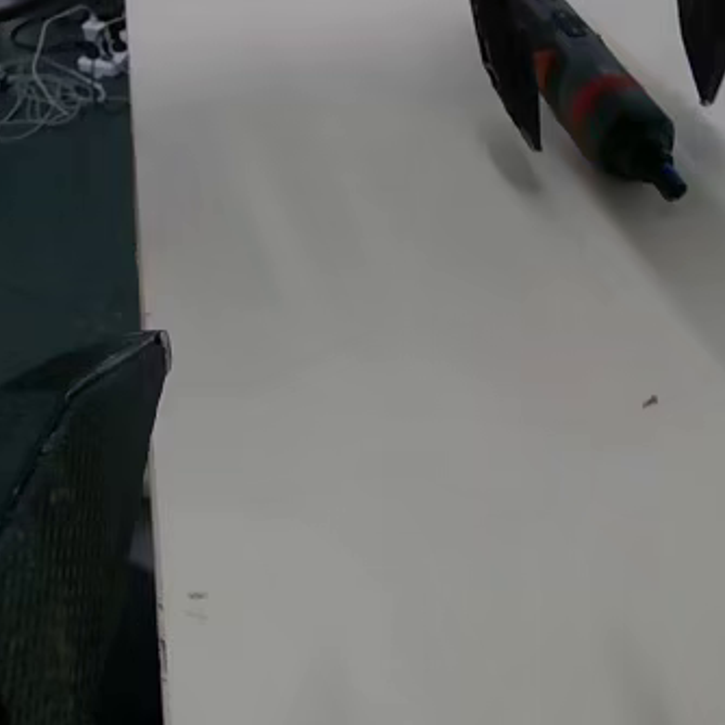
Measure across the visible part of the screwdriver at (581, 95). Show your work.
Actual span ≈ 3.3 cm
Edges: (555, 117), (619, 65)
Span in pixels = √((619 - 555)² + (117 - 65)²) = 82 px
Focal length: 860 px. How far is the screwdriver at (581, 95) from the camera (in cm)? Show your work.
Distance from the camera = focal length · actual span / span in pixels = 860 · 3.3 / 82 = 34.6 cm
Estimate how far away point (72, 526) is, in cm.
7.3
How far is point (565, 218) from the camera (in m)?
0.353
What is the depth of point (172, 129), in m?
0.408
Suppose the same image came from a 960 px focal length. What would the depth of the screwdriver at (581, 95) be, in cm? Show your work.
Distance from the camera = focal length · actual span / span in pixels = 960 · 3.3 / 82 = 38.6 cm
